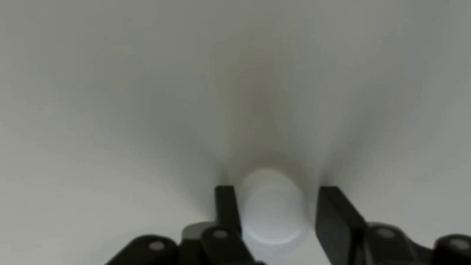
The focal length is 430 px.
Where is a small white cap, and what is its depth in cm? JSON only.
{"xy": [274, 216], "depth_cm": 16.5}
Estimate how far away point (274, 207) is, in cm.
16.4
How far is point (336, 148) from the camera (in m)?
0.162
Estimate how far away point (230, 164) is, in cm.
16.5
